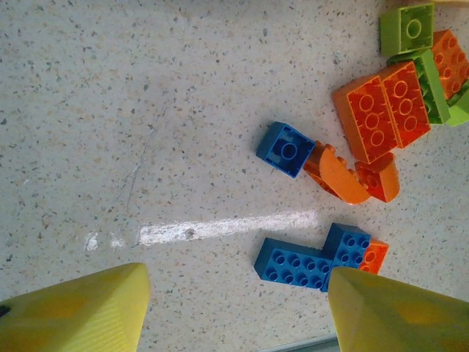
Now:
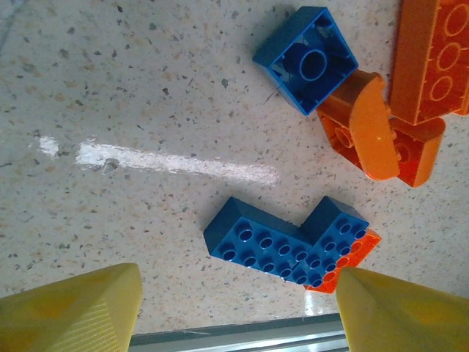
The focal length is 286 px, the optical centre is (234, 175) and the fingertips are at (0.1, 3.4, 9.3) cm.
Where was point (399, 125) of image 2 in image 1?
[363, 165]
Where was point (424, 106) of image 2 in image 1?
[371, 151]
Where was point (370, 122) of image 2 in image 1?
[334, 172]
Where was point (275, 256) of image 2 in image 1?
[306, 272]
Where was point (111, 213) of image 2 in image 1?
[194, 263]
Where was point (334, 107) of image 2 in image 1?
[312, 167]
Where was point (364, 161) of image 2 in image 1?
[341, 195]
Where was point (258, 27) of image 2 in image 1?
[254, 137]
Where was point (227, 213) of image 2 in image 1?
[265, 249]
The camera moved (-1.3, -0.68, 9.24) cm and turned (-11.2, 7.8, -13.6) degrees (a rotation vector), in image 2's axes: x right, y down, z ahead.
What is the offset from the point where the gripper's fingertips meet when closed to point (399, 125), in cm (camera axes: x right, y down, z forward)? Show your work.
In image 1: (363, 165)
Lens distortion: small
Corrected for the turn = (363, 165) rotated by (11.2, -7.8, 13.6) degrees = (326, 136)
Shift in x = 326 - 399 = -73 px
Pixels from centre = 326 - 234 = 92 px
Depth = (focal length * move right - pixels from centre * move ahead) / shift = (286 * (-1.3) - 92 * 9.24) / (-73) = (-371.8 - 850.08) / (-73) = -1221.88 / (-73) = 16.7 cm
Right of the camera = (x - centre x) * depth / focal length = (399 - 234) * 16.7 / 286 = 9.6 cm
Down from the camera = (y - centre y) * depth / focal length = (125 - 175) * 16.7 / 286 = -2.9 cm
From the fingertips = (right, down, depth) - fingertips = (9.6, -2.9, 16.7) - (0.1, 3.4, 9.3) = (9.5, -6.3, 7.4) cm
Between the fingers? no
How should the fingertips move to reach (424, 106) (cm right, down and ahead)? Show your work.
In image 1: (371, 151)
Lens distortion: small
Corrected for the turn = (371, 151) rotated by (11.2, -7.8, 13.6) degrees = (337, 124)
Shift in x = 337 - 424 = -87 px
Pixels from centre = 337 - 234 = 103 px
Depth = (focal length * move right - pixels from centre * move ahead) / shift = (286 * (-1.3) - 103 * 9.24) / (-87) = (-371.8 - 951.72) / (-87) = -1323.52 / (-87) = 15.2 cm
Right of the camera = (x - centre x) * depth / focal length = (424 - 234) * 15.2 / 286 = 10.1 cm
Down from the camera = (y - centre y) * depth / focal length = (106 - 175) * 15.2 / 286 = -3.7 cm
From the fingertips = (right, down, depth) - fingertips = (10.1, -3.7, 15.2) - (0.1, 3.4, 9.3) = (10.0, -7.1, 5.9) cm
Between the fingers? no
